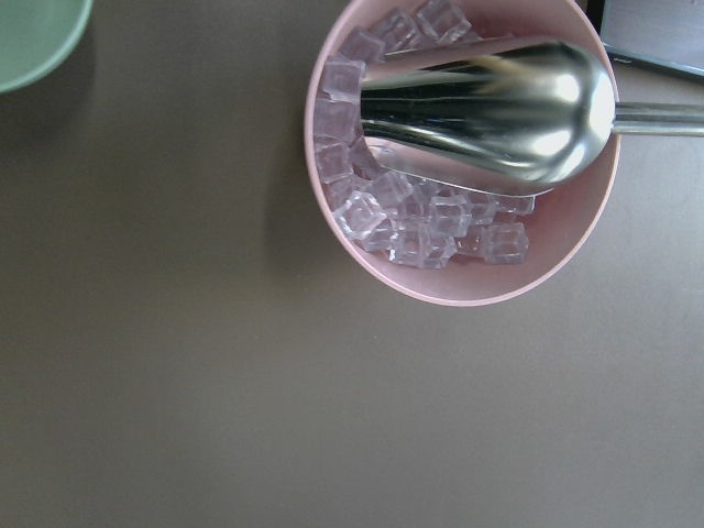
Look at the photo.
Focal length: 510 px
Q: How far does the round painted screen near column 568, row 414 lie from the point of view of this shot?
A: No round painted screen visible.
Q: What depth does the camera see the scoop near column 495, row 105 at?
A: 302 millimetres.
